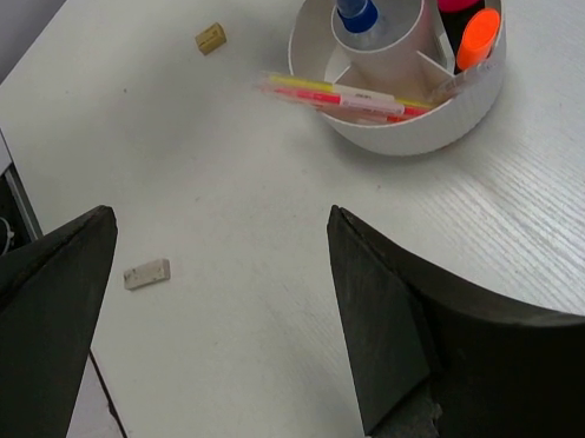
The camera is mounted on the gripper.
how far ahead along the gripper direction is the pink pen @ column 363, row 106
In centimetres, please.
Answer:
15.4 centimeters
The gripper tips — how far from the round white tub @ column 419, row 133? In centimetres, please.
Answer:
21.5 centimeters
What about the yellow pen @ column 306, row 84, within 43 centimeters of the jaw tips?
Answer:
yes
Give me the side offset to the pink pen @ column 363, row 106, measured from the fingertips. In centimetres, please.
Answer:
right 9.1 centimeters
